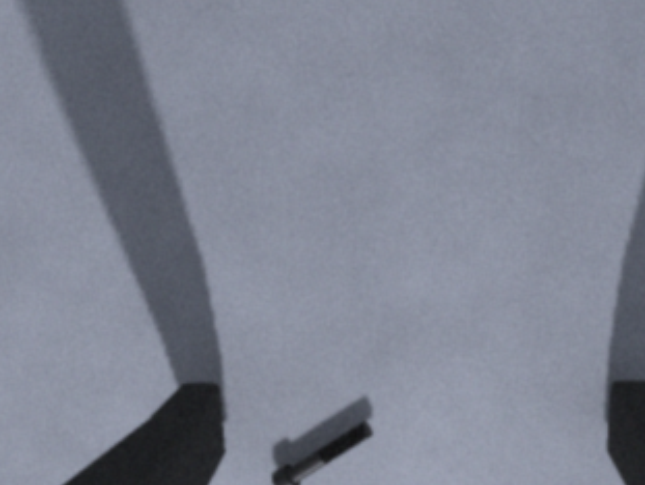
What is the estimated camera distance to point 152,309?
6.20 inches

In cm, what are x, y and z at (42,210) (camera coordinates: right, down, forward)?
(-5.9, -0.7, 15.5)

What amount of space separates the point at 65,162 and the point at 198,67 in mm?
35

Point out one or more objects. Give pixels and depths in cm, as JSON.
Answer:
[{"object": "bolt", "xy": [318, 459], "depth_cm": 15.6}]

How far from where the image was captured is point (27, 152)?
153 mm

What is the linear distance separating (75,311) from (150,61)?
5.8cm

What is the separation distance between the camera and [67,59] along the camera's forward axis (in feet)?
0.482

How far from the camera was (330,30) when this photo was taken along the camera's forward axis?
0.456ft

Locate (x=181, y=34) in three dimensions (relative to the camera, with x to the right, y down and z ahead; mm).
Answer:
(-28, -41, 143)

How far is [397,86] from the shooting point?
140 mm

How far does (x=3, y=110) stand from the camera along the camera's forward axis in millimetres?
151

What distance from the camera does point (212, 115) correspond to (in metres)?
0.146

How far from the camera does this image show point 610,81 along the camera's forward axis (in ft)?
0.439
